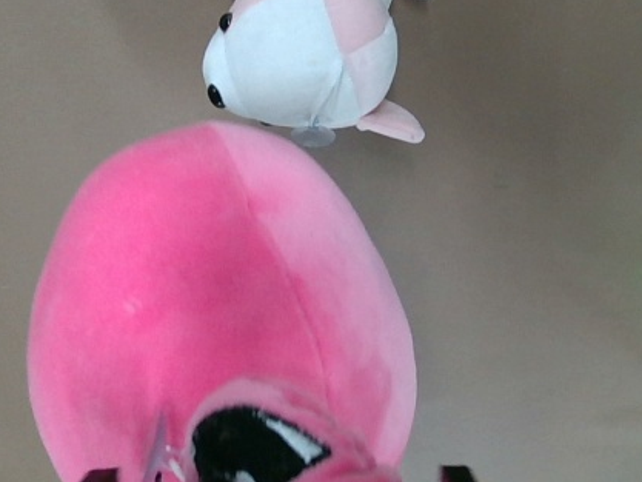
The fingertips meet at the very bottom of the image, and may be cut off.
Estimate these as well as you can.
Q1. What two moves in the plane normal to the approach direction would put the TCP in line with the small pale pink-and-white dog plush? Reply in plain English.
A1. Slide 0.6 cm to the right and 16.1 cm up.

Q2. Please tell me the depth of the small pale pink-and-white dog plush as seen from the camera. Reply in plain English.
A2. Estimated at 31.7 cm.

